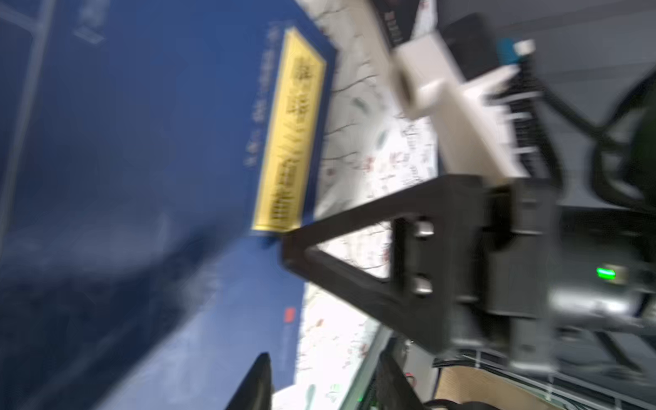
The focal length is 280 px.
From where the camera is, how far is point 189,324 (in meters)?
0.110

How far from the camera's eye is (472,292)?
0.337 ft

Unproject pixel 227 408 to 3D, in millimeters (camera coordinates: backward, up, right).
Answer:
(-70, -48, -25)

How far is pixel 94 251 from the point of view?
0.081 metres

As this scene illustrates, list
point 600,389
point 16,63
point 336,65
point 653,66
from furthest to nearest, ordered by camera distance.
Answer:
1. point 600,389
2. point 653,66
3. point 336,65
4. point 16,63

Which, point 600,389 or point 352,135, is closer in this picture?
point 352,135

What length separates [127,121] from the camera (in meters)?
0.084

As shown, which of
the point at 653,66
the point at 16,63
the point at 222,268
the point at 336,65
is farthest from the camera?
the point at 653,66

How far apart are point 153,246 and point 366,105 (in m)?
0.189

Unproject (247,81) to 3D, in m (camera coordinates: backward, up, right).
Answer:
(-0.124, 0.051, -0.036)

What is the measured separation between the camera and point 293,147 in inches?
6.12

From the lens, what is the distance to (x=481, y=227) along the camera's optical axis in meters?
0.105

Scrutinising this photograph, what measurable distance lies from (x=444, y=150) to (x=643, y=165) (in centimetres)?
7.8

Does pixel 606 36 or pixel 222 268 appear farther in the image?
pixel 606 36

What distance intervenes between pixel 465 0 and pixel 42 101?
1.420ft

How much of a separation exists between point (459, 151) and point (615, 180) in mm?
69

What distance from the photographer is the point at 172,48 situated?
0.307 feet

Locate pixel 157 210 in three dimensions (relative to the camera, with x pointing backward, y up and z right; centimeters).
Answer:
(-9.5, -0.2, -5.9)

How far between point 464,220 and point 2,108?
0.133m

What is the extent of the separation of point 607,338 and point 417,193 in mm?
123

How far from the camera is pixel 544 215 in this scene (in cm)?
9.5

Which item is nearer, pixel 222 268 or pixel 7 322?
pixel 7 322

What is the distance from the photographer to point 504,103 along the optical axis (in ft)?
0.479
